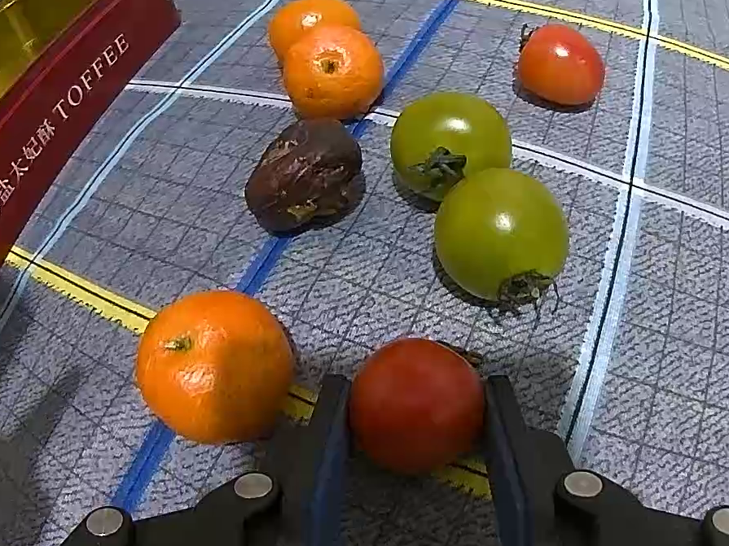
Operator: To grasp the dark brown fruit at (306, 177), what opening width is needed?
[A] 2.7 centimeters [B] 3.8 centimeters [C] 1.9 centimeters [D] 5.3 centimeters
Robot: [B]
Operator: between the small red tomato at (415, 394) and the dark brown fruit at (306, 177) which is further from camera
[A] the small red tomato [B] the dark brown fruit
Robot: [B]
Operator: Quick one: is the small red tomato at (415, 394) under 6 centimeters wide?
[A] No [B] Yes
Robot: [B]
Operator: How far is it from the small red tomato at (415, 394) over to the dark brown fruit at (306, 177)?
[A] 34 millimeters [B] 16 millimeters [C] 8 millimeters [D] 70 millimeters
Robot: [D]
